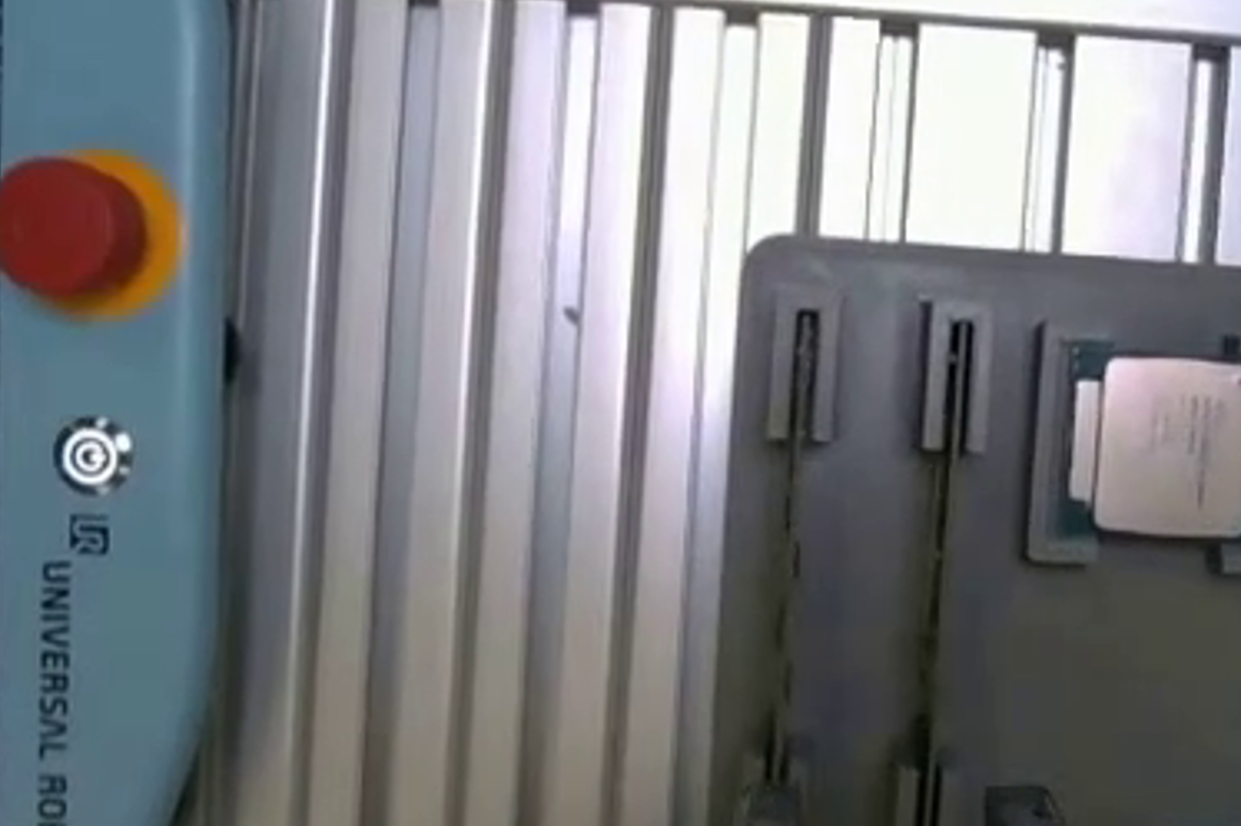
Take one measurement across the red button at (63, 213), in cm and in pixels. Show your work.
True size ≈ 2.9 cm
Opposite edges: (63, 160), (63, 300)
Size in the image = 300 - 160 = 140 px
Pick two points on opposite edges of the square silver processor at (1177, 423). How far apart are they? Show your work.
True size ≈ 4.2 cm
Opposite edges: (1171, 534), (1182, 358)
Size in the image = sqrt((1182 - 1171)^2 + (534 - 358)^2) = 176 px
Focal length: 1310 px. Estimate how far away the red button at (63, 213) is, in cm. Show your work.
Depth = focal length * true size / size in the image = 1310 * 2.9 / 140 = 27.1 cm
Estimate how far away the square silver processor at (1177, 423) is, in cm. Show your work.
Depth = focal length * true size / size in the image = 1310 * 4.2 / 176 = 31.3 cm
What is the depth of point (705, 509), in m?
0.335
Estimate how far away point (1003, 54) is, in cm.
33.1
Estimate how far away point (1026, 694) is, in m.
0.327
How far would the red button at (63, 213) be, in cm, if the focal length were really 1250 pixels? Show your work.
Depth = focal length * true size / size in the image = 1250 * 2.9 / 140 = 25.9 cm
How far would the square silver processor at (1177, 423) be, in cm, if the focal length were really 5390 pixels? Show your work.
Depth = focal length * true size / size in the image = 5390 * 4.2 / 176 = 128.6 cm
